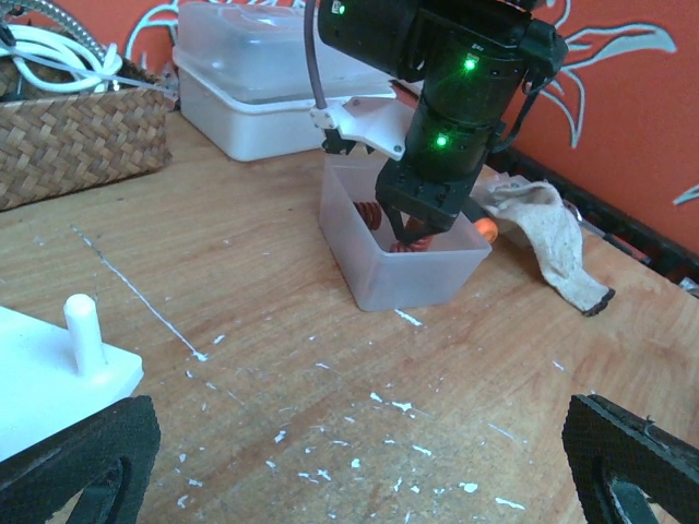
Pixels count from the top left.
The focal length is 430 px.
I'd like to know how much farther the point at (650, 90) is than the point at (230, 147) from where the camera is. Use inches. 3.9 in
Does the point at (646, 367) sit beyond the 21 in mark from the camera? No
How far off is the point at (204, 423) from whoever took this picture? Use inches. 10.1 in
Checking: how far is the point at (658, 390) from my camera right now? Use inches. 15.1 in
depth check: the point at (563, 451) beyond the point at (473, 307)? No
